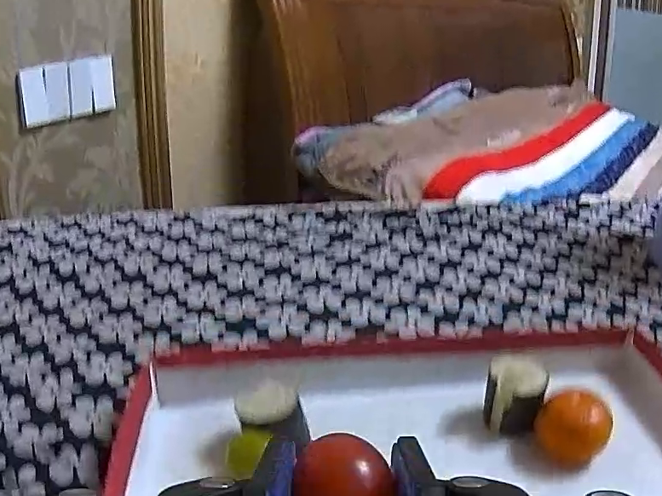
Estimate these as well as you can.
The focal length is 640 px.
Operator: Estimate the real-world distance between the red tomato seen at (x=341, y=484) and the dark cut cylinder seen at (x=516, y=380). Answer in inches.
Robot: About 9.2 inches.
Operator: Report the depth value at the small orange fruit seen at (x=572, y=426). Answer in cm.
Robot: About 32.1 centimeters.
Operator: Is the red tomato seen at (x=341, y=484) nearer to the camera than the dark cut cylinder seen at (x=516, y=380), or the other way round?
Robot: The red tomato.
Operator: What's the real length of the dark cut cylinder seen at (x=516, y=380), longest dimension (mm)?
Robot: About 46 millimeters.
